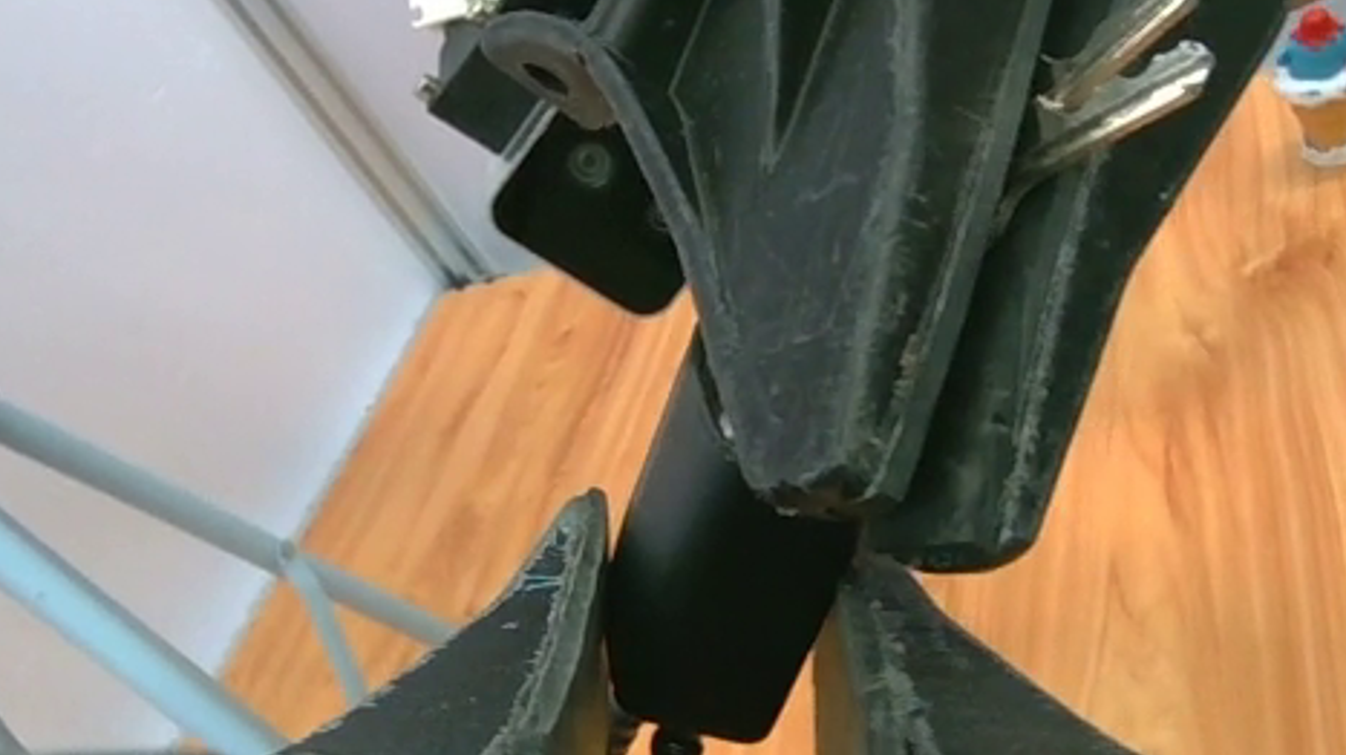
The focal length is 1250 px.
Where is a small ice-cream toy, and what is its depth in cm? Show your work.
Pixel: (1330, 59)
Edges: (1316, 162), (1333, 16)
Apparent size = √((1333 − 1316)² + (162 − 16)²) = 147 px
Actual size ≈ 7.0 cm
Depth = focal length × actual size ÷ apparent size = 1250 × 7.0 ÷ 147 = 59.5 cm
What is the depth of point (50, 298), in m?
0.711
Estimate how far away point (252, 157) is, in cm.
85.2
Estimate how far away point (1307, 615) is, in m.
0.433
